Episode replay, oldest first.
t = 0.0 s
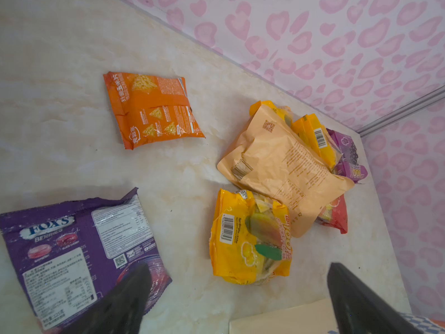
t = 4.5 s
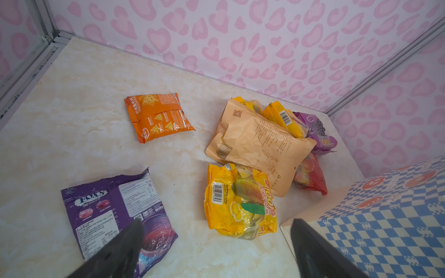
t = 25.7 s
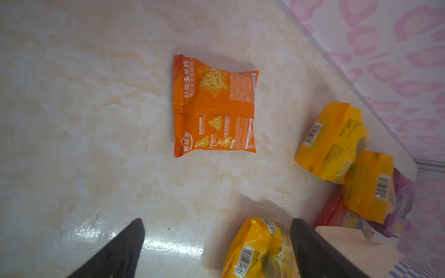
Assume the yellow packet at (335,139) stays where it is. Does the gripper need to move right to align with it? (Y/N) Y
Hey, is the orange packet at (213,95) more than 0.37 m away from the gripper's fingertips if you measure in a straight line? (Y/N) N
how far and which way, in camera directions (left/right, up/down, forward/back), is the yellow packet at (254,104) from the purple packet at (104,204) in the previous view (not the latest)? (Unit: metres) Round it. 0.30 m to the right, then 0.20 m up, then 0.21 m forward
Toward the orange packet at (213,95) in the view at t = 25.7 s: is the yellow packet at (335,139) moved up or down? Up
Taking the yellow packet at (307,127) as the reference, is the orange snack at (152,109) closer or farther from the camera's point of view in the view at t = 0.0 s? Closer
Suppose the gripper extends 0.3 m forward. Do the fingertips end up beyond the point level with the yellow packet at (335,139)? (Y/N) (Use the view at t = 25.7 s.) Y
